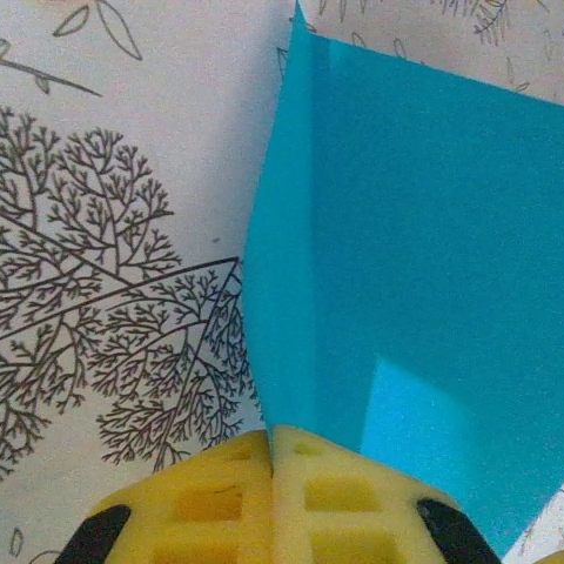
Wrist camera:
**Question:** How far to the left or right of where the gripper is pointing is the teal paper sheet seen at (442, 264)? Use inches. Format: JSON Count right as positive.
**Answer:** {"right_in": 1.6}

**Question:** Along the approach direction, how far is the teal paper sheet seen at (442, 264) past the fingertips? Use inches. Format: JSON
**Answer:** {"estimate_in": 1.2}

